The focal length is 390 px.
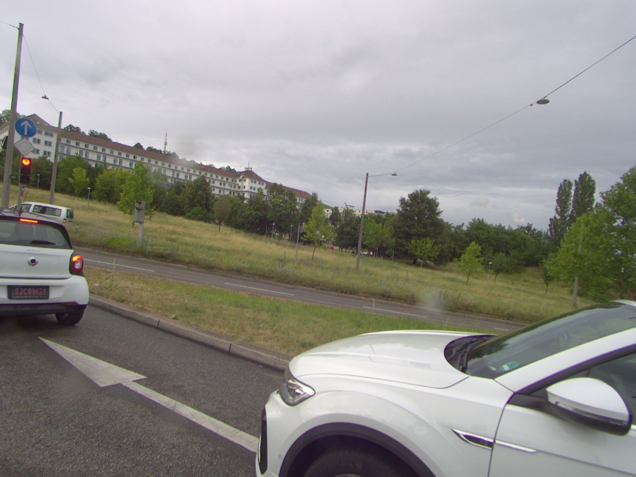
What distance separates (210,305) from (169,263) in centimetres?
1261

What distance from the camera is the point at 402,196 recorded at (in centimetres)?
7850

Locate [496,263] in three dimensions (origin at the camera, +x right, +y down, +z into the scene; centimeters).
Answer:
(3191, 438, 7137)

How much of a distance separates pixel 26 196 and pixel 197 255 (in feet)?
186

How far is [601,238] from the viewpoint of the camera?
26.7 m

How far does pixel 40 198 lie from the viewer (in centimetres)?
6114

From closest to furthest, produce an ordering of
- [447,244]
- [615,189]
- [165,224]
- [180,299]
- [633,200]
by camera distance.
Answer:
[180,299]
[633,200]
[615,189]
[165,224]
[447,244]

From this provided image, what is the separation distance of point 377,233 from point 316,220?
24849 millimetres

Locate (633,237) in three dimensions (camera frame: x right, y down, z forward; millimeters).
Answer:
(20756, -50, 26614)

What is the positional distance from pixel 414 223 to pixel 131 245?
2418 inches

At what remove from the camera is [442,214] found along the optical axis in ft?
256

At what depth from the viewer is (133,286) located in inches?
395

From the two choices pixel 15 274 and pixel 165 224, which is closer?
pixel 15 274

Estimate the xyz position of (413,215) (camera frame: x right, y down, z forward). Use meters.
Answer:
(18.44, -4.23, 76.74)

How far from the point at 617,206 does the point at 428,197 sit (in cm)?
5003

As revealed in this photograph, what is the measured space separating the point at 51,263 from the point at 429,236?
75.8 metres

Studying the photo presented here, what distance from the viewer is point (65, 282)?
204 inches

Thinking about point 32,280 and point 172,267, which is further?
point 172,267

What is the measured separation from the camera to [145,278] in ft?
41.9

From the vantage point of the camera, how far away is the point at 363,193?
4310cm

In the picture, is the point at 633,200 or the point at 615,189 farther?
the point at 615,189

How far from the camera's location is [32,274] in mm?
4847

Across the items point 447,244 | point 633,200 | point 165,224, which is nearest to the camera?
point 633,200
